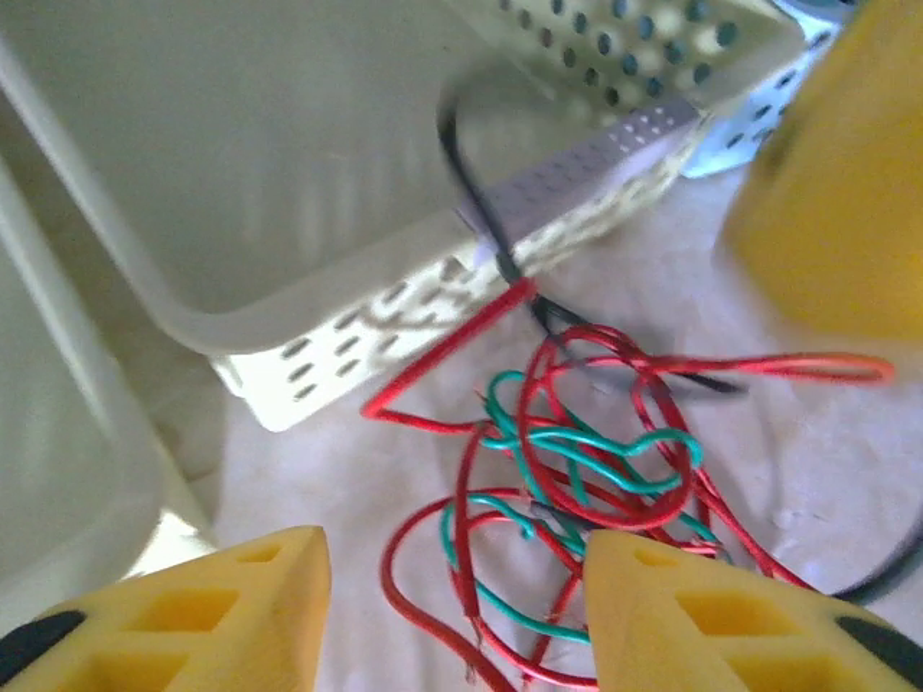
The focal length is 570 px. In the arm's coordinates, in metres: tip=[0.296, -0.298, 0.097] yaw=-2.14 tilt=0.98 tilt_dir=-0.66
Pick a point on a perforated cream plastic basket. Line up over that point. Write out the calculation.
Perforated cream plastic basket: at (245, 150)
Going straight down, the gripper lands at: (416, 603)
Error right in the image ≈ -0.077 m
Error up in the image ≈ 0.167 m
Image right, in the arm's axes = (cos(yaw), sin(yaw)) = (cos(-2.14), sin(-2.14)) = (-0.539, -0.842)
Image up, in the arm's axes = (-sin(yaw), cos(yaw)) = (0.842, -0.539)
Move = error right × image right + error up × image up = -0.077 × (-0.539, -0.842) + 0.167 × (0.842, -0.539) = (0.182, -0.025) m
Goal = tip + move = (0.296, -0.298) + (0.182, -0.025) = (0.478, -0.323) m
Length of the move = √(0.182² + (-0.025)²) = 0.184 m
Lined up to begin with (within 0.02 m)? 0.184 ≥ 0.02, so no
